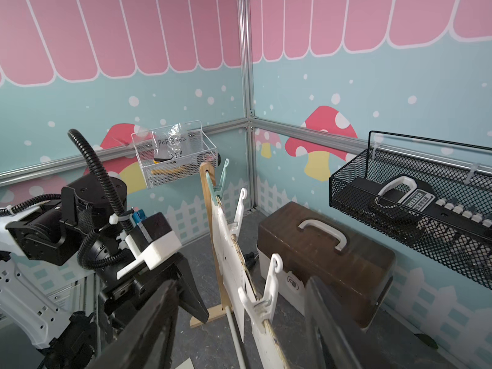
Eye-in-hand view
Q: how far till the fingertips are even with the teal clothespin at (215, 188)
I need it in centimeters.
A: 23.6 centimeters
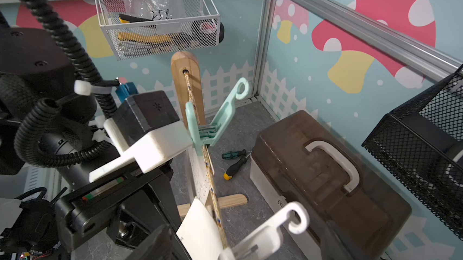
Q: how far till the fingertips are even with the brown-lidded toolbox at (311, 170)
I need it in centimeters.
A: 26.1 centimeters
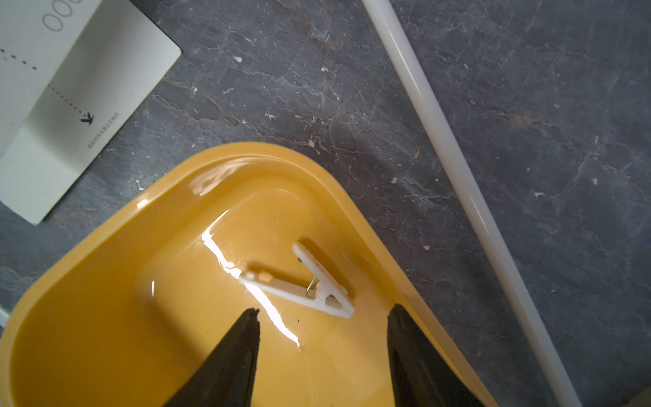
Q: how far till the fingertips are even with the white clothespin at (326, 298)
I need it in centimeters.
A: 5.0 centimeters
